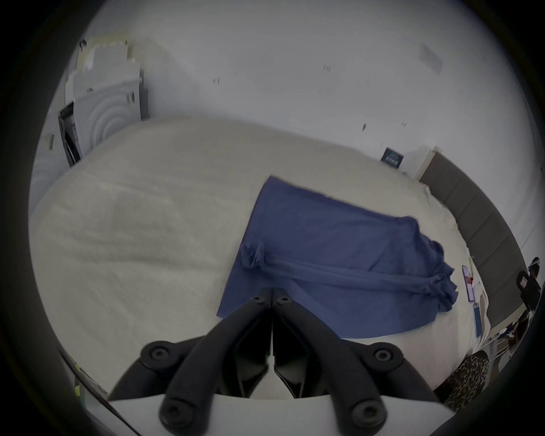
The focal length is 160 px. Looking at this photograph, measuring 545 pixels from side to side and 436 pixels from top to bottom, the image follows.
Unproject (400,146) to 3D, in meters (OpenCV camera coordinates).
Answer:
(0.904, -0.508, 0.829)

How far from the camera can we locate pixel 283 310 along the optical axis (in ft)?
0.26

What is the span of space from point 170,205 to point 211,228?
113 millimetres

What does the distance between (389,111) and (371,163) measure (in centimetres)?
42.3

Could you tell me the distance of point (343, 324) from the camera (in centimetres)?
19.6

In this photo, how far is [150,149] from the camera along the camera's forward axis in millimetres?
438

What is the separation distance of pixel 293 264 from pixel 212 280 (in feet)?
0.41

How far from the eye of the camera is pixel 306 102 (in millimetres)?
785

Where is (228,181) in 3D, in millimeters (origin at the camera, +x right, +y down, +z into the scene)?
(-107, -89, 371)

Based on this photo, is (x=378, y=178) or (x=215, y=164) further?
(x=378, y=178)

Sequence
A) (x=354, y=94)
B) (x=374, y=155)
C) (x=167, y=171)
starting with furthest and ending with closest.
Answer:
1. (x=374, y=155)
2. (x=354, y=94)
3. (x=167, y=171)

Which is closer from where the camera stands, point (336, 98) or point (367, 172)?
point (367, 172)

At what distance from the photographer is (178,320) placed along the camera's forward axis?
6.25 inches

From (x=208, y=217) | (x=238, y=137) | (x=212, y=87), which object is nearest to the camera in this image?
(x=208, y=217)

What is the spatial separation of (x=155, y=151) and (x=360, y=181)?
0.75 m

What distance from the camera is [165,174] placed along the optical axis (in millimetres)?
349

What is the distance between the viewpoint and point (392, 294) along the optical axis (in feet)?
0.79

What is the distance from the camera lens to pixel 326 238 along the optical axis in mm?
306

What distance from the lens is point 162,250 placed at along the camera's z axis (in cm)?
22.0

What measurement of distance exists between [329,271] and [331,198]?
0.685 ft

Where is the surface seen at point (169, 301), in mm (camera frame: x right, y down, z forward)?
(-141, 114, 172)

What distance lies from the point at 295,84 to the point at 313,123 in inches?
10.82

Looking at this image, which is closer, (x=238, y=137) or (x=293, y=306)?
(x=293, y=306)
